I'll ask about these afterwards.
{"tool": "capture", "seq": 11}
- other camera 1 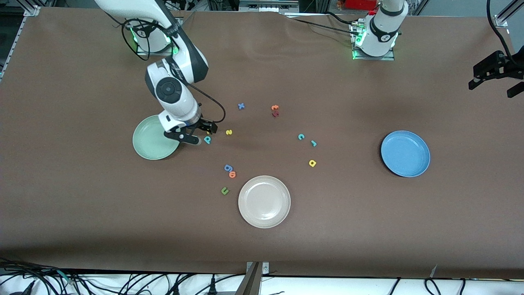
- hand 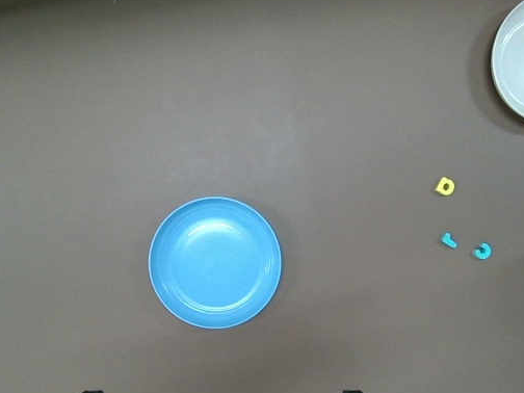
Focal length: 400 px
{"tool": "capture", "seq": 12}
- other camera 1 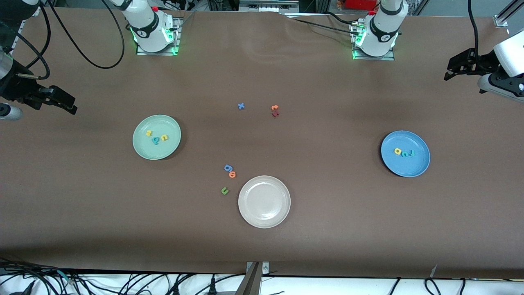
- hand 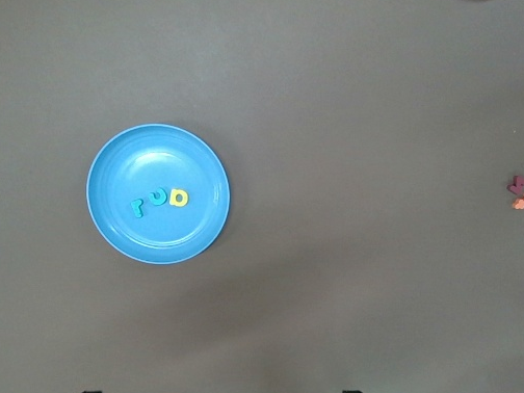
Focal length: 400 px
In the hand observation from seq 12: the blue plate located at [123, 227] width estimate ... 199 mm.
